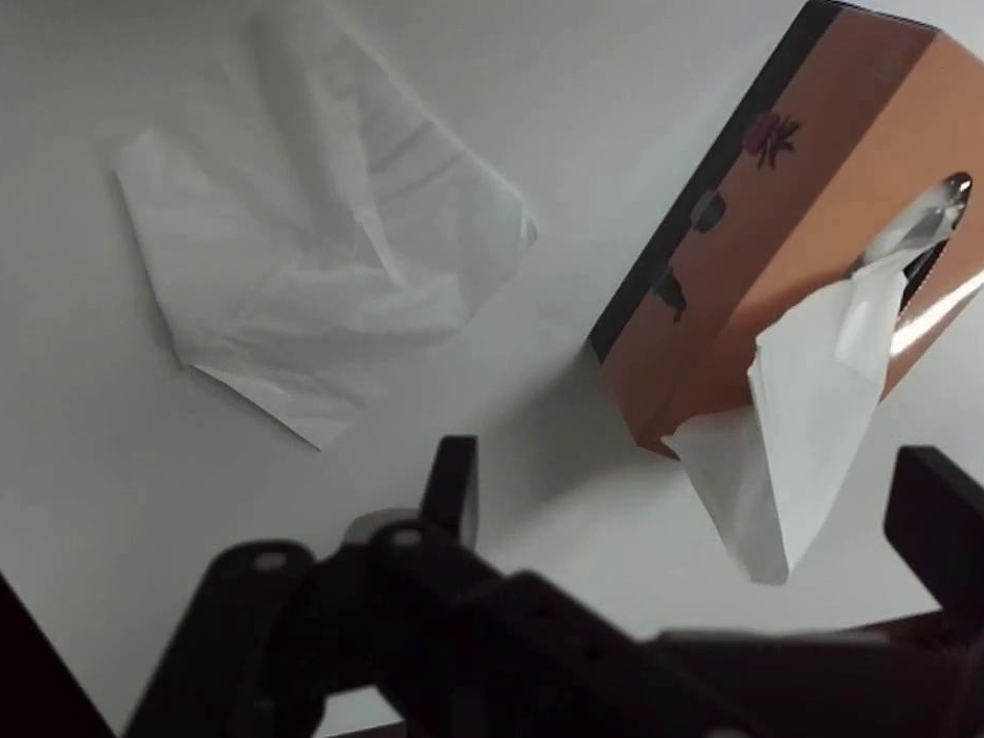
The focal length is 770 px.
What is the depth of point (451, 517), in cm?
12.5
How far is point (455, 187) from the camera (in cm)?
44.2
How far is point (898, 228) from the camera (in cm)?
36.4
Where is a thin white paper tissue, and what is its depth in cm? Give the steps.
Pixel: (308, 272)
Edges: (173, 348), (424, 103)
Size in pixels = sqrt((424 - 173)^2 + (348 - 103)^2) = 351 px
Physical size ≈ 21.2 cm
Depth = focal length * physical size / size in pixels = 770 * 21.2 / 351 = 46.5 cm
